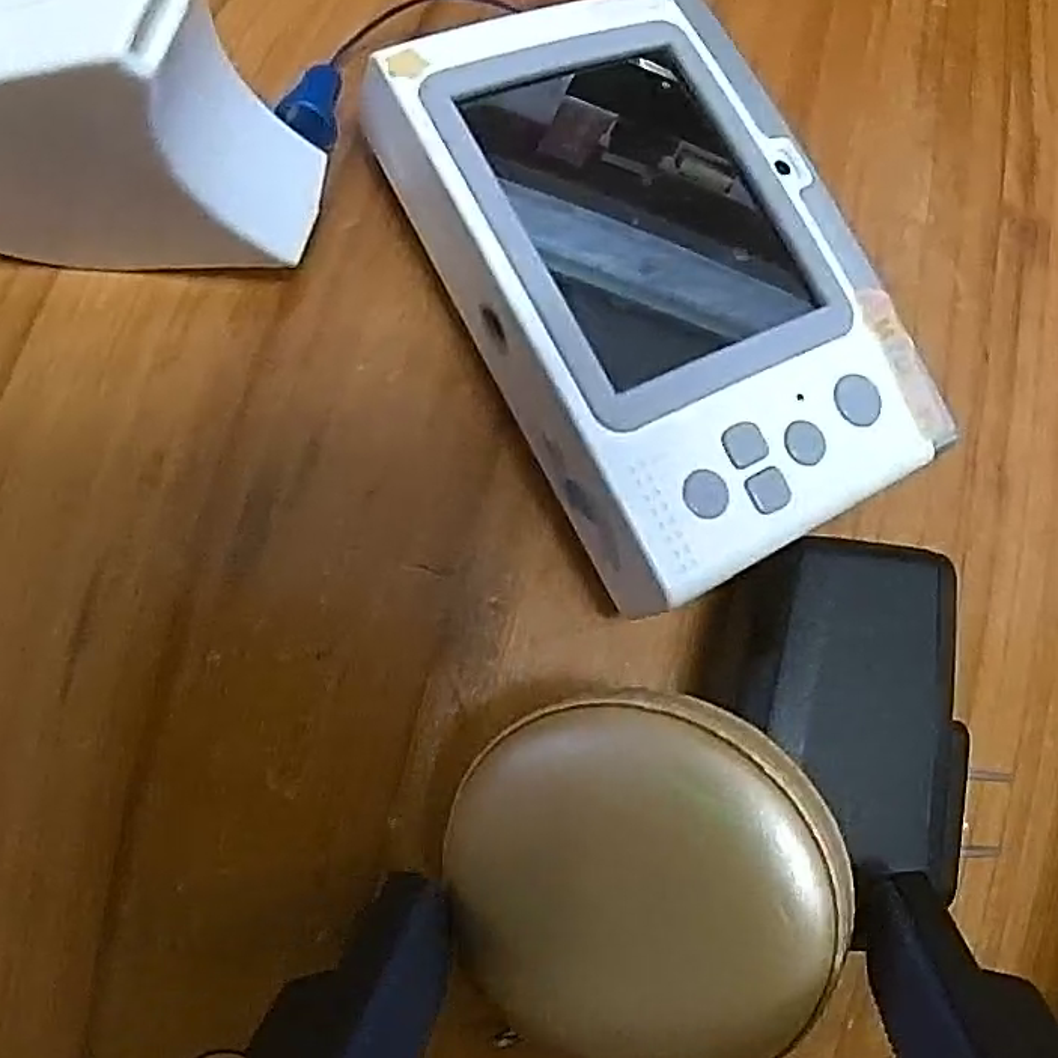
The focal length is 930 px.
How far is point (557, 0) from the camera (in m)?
0.14
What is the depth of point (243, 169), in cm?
9.9
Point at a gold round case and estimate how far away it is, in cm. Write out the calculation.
Position in the image: (649, 906)
Edge pixels: (447, 816), (846, 956)
Size in pixels = √((846 - 447)² + (956 - 816)²) = 423 px
Physical size ≈ 5.2 cm
Distance = focal length · physical size / size in pixels = 930 · 5.2 / 423 = 11.4 cm
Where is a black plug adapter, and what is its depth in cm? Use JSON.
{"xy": [852, 674], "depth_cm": 12.6}
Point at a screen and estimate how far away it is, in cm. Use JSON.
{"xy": [649, 295], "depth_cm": 11.5}
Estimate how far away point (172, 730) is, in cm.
11.5
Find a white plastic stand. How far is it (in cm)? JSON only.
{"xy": [45, 116], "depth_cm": 7.0}
